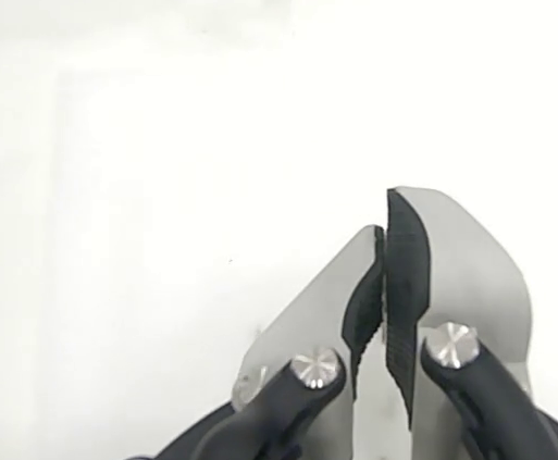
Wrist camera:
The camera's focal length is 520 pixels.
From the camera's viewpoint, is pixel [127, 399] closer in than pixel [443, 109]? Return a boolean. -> true
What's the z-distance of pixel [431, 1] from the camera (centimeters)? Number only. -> 23.2
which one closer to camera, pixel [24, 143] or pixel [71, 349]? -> pixel [71, 349]
